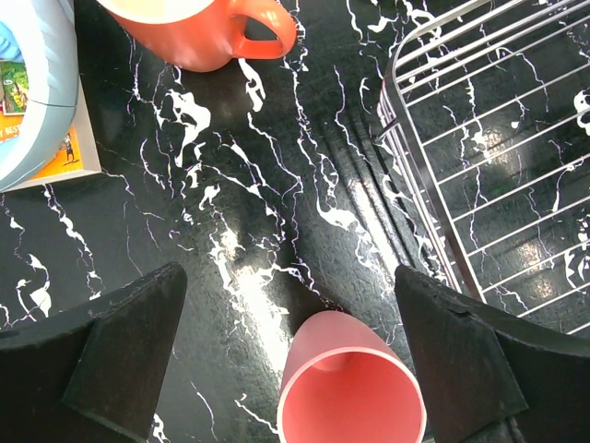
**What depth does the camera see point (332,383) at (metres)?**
0.258 m

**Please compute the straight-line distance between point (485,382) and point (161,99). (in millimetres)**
276 mm

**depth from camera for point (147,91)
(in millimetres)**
274 mm

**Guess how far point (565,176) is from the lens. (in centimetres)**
28.6 cm

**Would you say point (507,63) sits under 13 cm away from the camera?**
no

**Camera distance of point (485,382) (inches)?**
3.2 in

